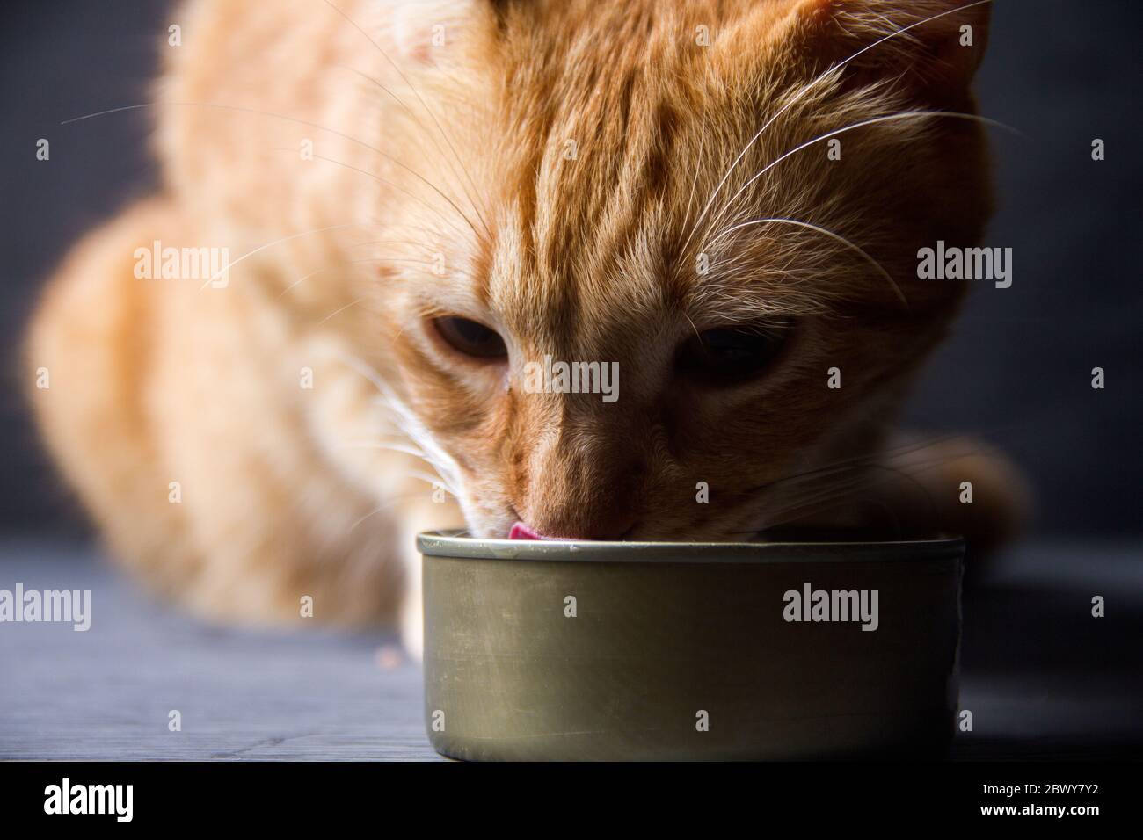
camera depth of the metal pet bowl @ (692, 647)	30.5cm.
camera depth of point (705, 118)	34.8cm.
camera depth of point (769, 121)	34.9cm.
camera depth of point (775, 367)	35.2cm.
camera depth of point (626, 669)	30.6cm.
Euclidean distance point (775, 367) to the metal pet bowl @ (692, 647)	6.8cm.
